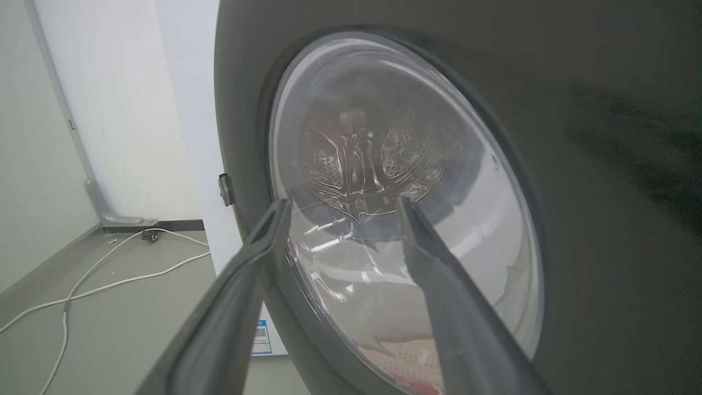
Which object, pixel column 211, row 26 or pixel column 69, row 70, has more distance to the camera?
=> Pixel column 69, row 70
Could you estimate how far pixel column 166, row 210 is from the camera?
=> Approx. 108.2 centimetres
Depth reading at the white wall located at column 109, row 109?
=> Approx. 90.4 centimetres
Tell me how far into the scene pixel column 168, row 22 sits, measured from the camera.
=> Approx. 32.5 centimetres
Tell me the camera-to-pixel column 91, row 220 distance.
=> Approx. 101.1 centimetres
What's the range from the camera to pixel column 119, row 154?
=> Approx. 97.5 centimetres
